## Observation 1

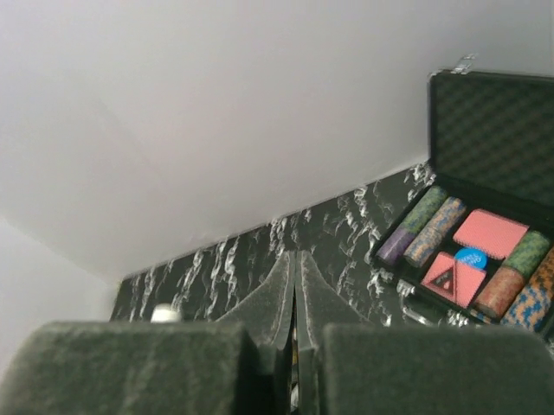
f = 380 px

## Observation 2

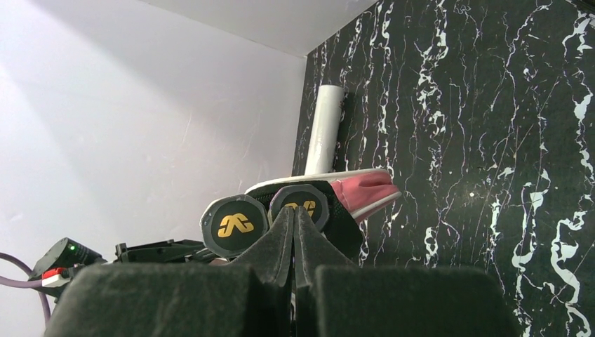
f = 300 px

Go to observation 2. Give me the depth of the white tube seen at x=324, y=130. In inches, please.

It's 29.1 in away.

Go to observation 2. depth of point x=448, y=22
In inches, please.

Depth: 20.1 in.

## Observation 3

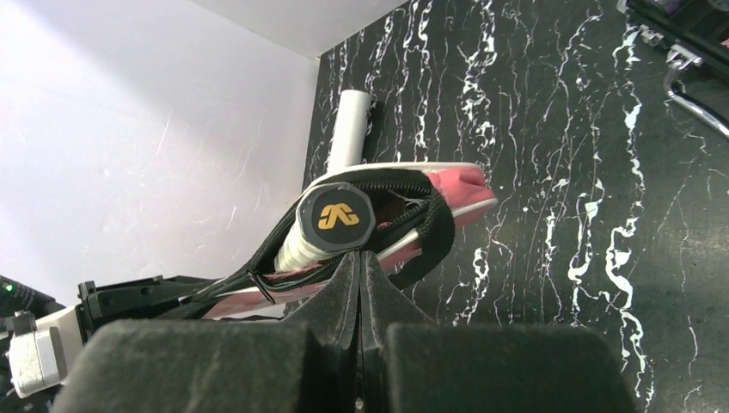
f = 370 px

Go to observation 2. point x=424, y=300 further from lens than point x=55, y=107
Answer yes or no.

No

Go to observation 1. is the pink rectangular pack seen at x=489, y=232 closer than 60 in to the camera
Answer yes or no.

Yes

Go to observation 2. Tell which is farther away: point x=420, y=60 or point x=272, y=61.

Point x=272, y=61, I'd say.

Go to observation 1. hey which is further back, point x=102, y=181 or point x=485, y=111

I'd go with point x=102, y=181.

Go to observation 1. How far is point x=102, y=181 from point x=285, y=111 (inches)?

About 17.3 in.

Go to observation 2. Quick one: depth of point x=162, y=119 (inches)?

The depth is 33.5 in.

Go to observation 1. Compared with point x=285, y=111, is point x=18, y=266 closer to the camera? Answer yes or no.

No

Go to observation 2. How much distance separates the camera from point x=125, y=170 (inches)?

Its depth is about 31.8 in.

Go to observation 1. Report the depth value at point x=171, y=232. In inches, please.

38.2 in from the camera.

